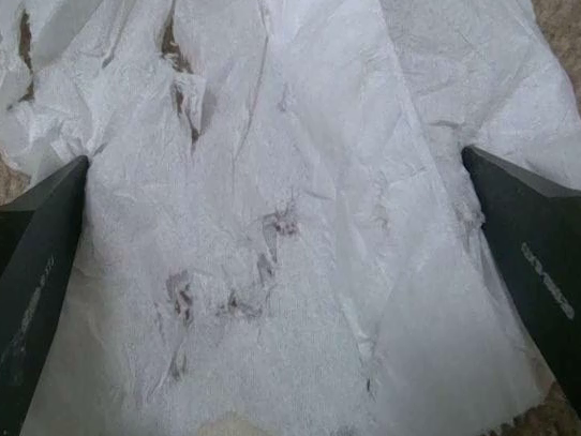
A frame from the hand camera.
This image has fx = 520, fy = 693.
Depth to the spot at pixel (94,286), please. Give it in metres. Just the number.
0.113

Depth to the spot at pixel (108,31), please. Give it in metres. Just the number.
0.124

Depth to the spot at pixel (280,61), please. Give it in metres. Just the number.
0.120

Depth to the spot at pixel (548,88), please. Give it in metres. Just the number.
0.128

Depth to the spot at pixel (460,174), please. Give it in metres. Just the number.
0.124

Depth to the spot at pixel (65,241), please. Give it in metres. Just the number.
0.110

